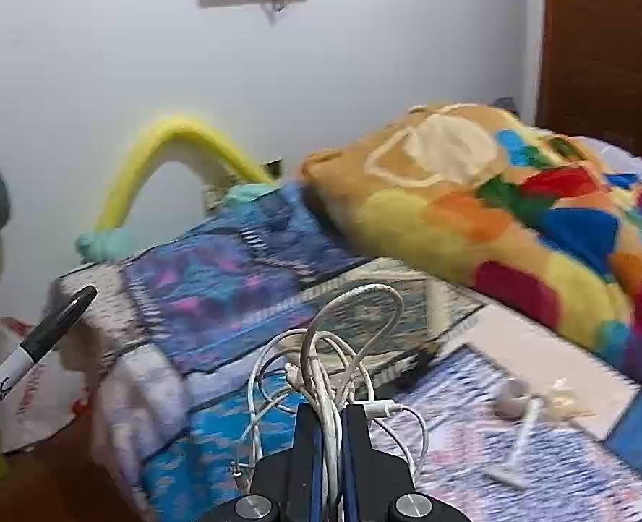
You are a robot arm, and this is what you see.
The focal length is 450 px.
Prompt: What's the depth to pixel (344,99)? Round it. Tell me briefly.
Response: Pixel (344,99) lies at roughly 1.66m from the camera.

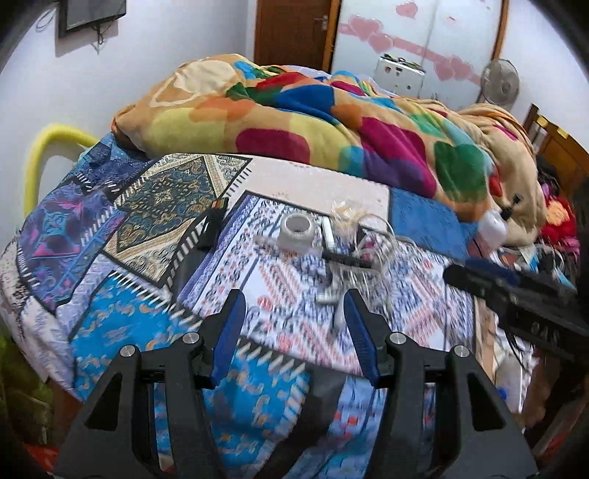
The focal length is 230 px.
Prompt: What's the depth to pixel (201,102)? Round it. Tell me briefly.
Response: Pixel (201,102) lies at roughly 0.41m from the camera.

